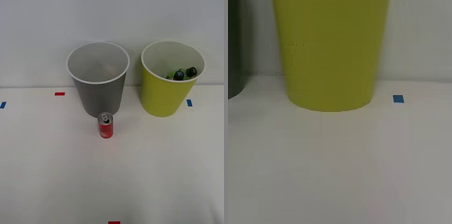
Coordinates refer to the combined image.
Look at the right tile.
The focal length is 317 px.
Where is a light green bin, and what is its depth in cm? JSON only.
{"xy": [330, 30], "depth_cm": 44.9}
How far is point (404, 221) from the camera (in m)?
0.312
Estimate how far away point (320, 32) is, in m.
0.451
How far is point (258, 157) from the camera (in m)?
0.402
